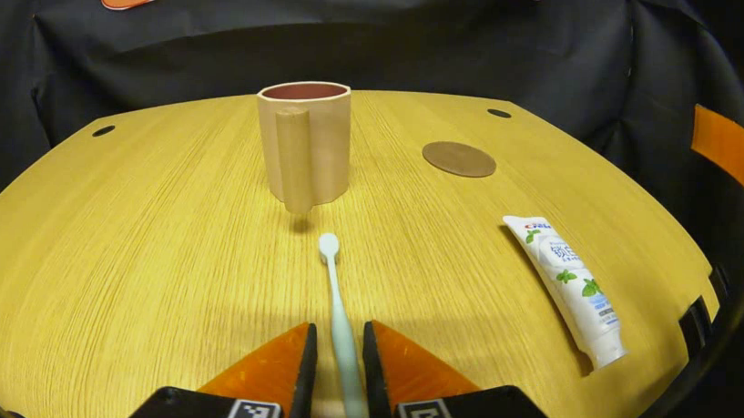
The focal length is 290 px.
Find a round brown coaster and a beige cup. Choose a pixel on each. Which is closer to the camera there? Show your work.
Round brown coaster: at (453, 157), depth ≈ 32.8 cm
Beige cup: at (304, 109), depth ≈ 17.1 cm
Comparison: 17.1 < 32.8
Answer: beige cup
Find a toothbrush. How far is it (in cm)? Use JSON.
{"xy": [329, 241], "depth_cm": 20.1}
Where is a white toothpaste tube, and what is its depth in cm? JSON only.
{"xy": [584, 305], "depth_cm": 12.8}
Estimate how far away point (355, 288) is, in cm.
17.9
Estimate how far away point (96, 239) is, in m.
0.20
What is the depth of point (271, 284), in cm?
17.9
